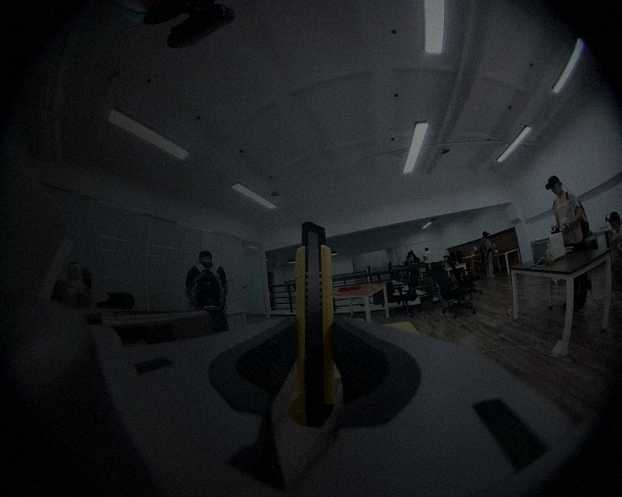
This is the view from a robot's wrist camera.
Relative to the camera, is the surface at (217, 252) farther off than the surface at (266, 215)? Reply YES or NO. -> NO
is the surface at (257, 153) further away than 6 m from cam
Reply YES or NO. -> NO
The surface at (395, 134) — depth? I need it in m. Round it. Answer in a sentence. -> From the viewpoint of this photo, the surface at (395, 134) is 2.3 m away.
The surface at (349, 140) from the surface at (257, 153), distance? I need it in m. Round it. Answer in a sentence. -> The vector from the surface at (349, 140) to the surface at (257, 153) has a length of 1.9 m.
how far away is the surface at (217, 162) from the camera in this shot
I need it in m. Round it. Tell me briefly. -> The surface at (217, 162) is at a depth of 2.4 m.
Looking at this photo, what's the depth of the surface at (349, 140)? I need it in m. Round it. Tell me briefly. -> The depth of the surface at (349, 140) is 2.6 m.
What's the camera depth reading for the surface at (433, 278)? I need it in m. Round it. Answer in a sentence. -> In camera coordinates, the surface at (433, 278) has a depth of 2.3 m.
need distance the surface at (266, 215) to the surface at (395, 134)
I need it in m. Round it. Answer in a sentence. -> The direct distance between the surface at (266, 215) and the surface at (395, 134) works out to 4.2 m.
